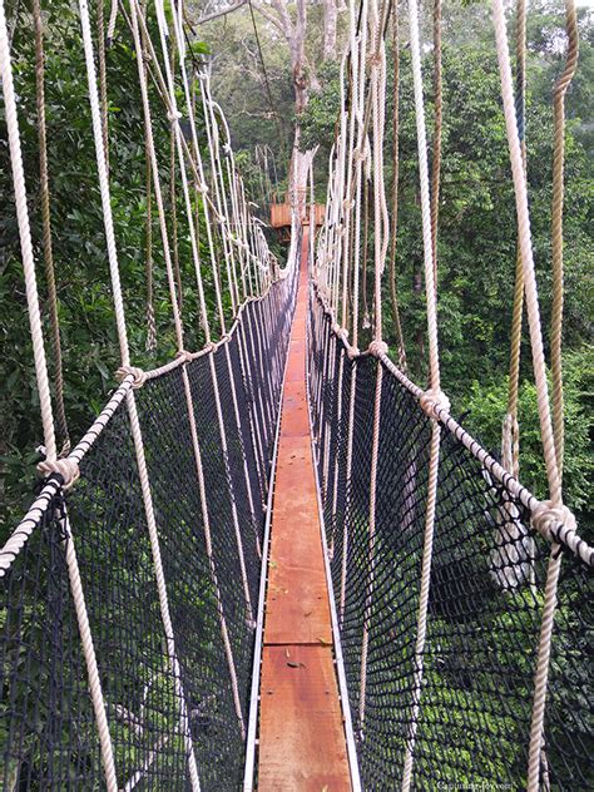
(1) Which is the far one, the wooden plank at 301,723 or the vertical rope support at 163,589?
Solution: The wooden plank, it's more distant.
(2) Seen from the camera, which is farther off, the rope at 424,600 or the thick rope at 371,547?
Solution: Looks like the thick rope.
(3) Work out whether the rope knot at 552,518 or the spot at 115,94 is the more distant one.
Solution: The spot at 115,94, I'd say.
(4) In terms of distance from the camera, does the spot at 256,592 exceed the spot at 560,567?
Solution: Yes
